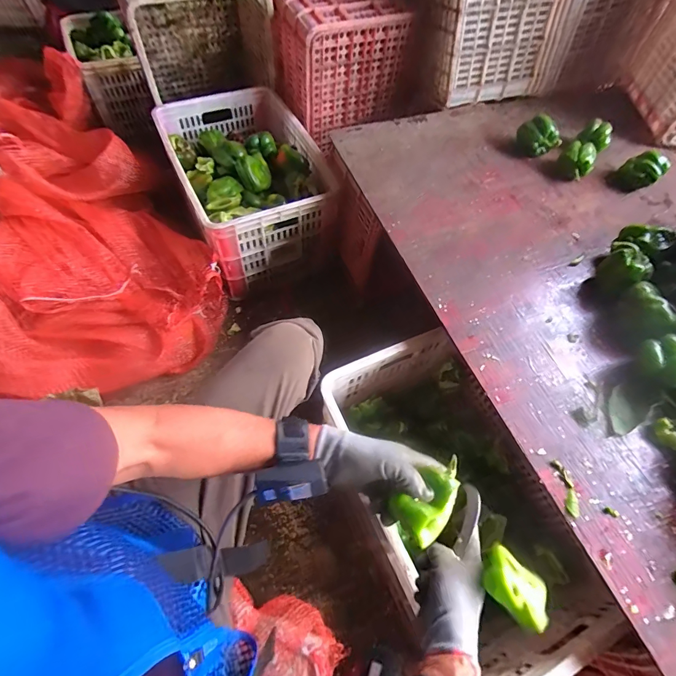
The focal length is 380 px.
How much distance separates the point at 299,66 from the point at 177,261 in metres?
0.68

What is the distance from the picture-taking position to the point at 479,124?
101.0 centimetres

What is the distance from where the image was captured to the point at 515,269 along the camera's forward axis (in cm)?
75.8

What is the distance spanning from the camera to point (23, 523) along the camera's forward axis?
22.9 cm

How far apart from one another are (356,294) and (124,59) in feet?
3.81

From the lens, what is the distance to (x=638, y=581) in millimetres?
488

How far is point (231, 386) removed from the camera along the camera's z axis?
1.661 ft

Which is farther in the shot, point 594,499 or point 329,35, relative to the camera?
point 329,35

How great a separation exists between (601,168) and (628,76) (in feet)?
1.45

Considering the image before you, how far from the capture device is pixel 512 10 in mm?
902

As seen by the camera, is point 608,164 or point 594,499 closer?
point 594,499

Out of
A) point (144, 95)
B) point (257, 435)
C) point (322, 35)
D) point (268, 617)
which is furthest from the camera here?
point (144, 95)

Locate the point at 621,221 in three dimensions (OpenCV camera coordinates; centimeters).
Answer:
(62.7, -25.8, 84.3)

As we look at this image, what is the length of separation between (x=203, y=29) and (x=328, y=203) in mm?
949

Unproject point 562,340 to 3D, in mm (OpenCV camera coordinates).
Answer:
(399, 5, 679)

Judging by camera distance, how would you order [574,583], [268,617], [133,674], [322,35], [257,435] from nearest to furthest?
[133,674] < [257,435] < [268,617] < [574,583] < [322,35]

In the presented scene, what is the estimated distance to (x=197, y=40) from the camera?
1.39 meters

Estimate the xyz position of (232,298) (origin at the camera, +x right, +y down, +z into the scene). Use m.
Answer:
(-0.302, -0.112, 1.091)

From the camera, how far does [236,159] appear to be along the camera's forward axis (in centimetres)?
103.1

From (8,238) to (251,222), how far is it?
53.2cm

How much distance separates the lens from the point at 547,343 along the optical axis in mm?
674

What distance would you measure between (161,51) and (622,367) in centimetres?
169.0

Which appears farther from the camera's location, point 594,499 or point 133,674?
point 594,499
